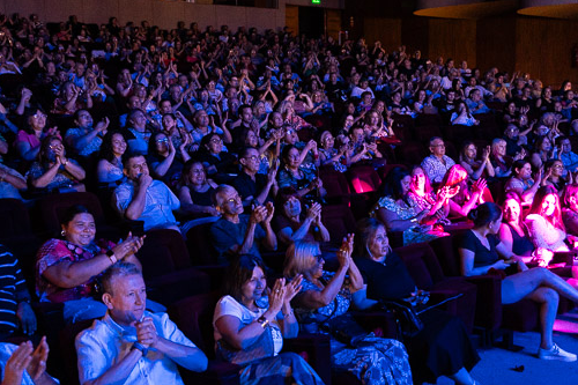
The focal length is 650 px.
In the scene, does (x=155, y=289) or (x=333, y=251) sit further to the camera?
(x=333, y=251)

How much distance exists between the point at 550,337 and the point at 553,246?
1.04 metres

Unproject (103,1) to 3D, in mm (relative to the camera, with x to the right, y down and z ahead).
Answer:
(-3115, -3201, 10866)

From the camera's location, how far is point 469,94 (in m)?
8.15

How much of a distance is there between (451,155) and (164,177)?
9.92ft

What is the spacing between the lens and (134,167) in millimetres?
3535

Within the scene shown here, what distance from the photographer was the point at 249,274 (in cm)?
229

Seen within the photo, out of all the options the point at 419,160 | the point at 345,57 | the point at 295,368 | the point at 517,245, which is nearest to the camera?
the point at 295,368

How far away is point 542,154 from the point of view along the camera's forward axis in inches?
241

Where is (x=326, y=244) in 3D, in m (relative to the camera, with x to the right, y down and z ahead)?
(0.20, 0.27, 3.45)

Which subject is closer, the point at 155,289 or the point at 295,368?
the point at 295,368

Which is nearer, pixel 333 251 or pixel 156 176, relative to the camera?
pixel 333 251

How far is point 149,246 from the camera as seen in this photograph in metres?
2.95

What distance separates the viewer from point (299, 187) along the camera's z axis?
451 centimetres

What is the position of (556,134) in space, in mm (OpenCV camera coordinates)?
(2774, -600, 6905)

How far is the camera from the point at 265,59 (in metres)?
9.56

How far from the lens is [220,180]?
165 inches

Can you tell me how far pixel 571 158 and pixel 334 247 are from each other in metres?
4.09

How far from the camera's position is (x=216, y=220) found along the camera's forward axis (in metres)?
3.34

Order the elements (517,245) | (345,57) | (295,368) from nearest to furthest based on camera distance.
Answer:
(295,368) → (517,245) → (345,57)

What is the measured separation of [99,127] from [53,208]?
1158 millimetres

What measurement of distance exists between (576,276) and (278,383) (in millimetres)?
2403

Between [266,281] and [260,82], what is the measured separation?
18.4 ft
